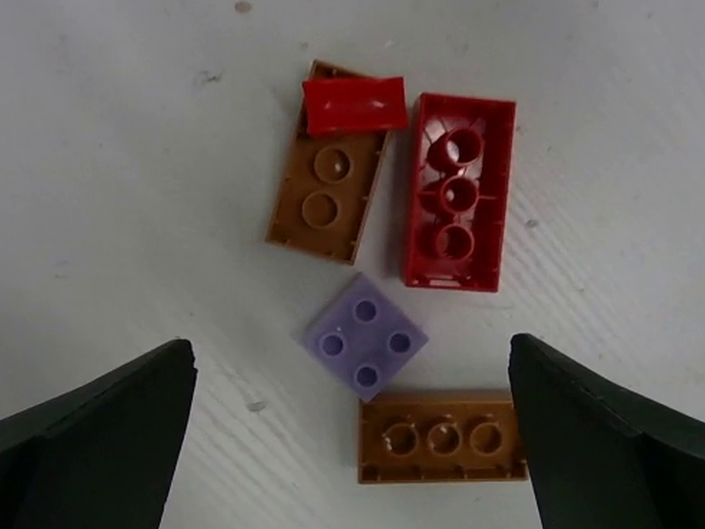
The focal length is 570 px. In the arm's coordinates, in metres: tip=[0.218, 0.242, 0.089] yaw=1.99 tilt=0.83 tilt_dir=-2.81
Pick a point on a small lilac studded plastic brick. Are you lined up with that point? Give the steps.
Small lilac studded plastic brick: pixel (363, 337)
Where the gripper would land if lowered vertically: (344, 325)
Error right in the image ~ 0.007 m
Error up in the image ~ -0.004 m
Image right, in the arm's axes = (cos(yaw), sin(yaw)) = (cos(1.99), sin(1.99)) = (-0.407, 0.913)
Image up, in the arm's axes = (-sin(yaw), cos(yaw)) = (-0.913, -0.407)
Move = error right * image right + error up * image up = 0.007 * (-0.407, 0.913) + (-0.004) * (-0.913, -0.407) = (0.001, 0.008) m
Goal = tip + move = (0.218, 0.242) + (0.001, 0.008) = (0.219, 0.250) m
Length of the move = sqrt(0.001**2 + 0.008**2) = 0.008 m
Lined up (within 0.02 m)? 0.008 < 0.02, so yes
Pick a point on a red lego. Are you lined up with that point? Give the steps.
Red lego: pixel (462, 148)
Where the gripper would land if lowered vertically: (344, 325)
Error right in the image ~ 0.041 m
Error up in the image ~ 0.060 m
Image right, in the arm's axes = (cos(yaw), sin(yaw)) = (cos(1.99), sin(1.99)) = (-0.407, 0.913)
Image up, in the arm's axes = (-sin(yaw), cos(yaw)) = (-0.913, -0.407)
Move = error right * image right + error up * image up = 0.041 * (-0.407, 0.913) + 0.060 * (-0.913, -0.407) = (-0.071, 0.013) m
Goal = tip + move = (0.218, 0.242) + (-0.071, 0.013) = (0.147, 0.255) m
Length of the move = sqrt((-0.071)**2 + 0.013**2) = 0.072 m
Lined up (within 0.02 m)? 0.072 >= 0.02, so no
